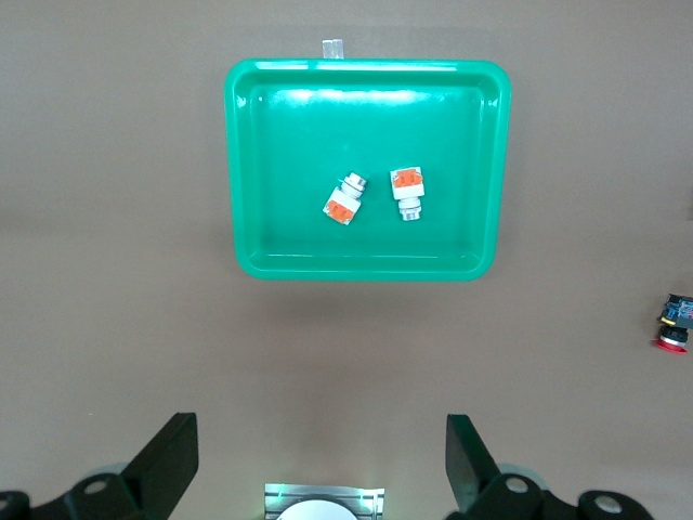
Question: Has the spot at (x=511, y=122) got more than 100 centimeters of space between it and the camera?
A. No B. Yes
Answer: A

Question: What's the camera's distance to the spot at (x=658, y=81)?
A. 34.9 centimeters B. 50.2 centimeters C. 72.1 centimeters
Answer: B

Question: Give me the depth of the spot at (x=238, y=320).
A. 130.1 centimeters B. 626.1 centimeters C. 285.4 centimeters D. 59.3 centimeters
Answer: D

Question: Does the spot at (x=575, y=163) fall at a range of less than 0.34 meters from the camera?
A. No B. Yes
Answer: A

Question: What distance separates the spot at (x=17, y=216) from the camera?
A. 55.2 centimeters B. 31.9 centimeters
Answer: A

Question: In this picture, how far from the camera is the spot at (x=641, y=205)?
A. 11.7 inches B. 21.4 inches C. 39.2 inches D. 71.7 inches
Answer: B

